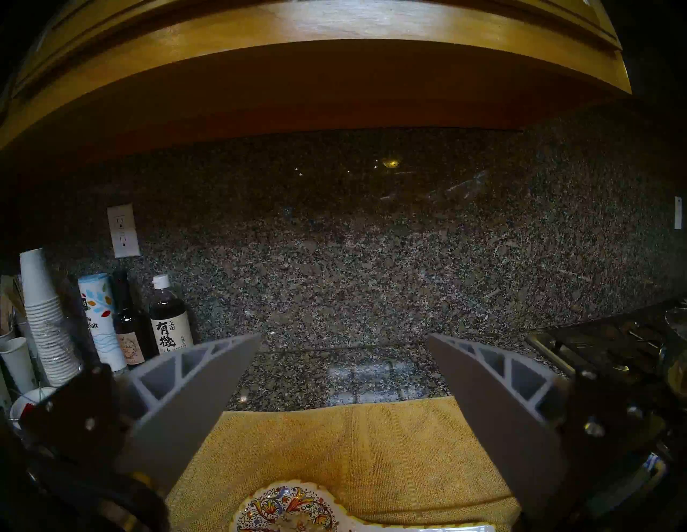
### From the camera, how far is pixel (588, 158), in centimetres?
~50.2 centimeters

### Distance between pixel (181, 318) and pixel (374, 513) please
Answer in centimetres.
~44.8 centimeters

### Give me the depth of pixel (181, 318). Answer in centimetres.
~47.2 centimeters

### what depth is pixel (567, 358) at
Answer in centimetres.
~44.5 centimeters

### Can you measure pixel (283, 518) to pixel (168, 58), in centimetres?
~46.4 centimeters

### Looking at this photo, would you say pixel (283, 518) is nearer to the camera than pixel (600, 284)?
yes

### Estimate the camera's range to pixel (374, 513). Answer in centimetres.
~23.0 centimeters

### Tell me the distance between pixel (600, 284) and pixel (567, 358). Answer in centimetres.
~29.9 centimeters

